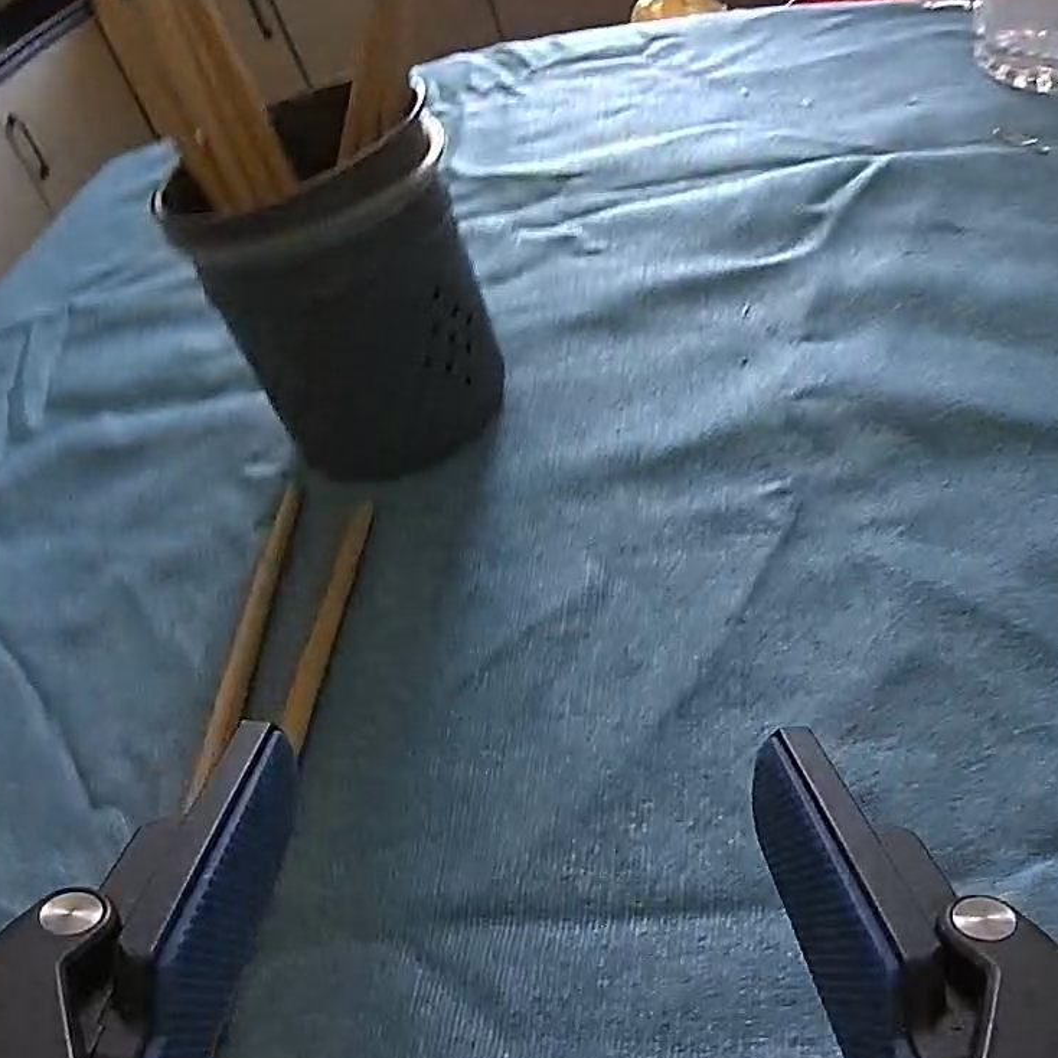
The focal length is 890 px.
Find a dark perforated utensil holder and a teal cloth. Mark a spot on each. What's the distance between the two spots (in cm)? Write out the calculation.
Dark perforated utensil holder: pixel (349, 294), depth ≈ 22.2 cm
Teal cloth: pixel (894, 431), depth ≈ 23.1 cm
Offset in the image plane ≈ 15.2 cm
Depth offset = 23.1 - 22.2 = 0.9 cm
Distance = √(offset in the image plane² + depth offset²) = √(15.2² + 0.9²) = 15.2 cm
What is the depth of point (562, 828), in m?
0.183
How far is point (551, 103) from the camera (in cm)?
43.0
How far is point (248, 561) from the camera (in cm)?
26.4
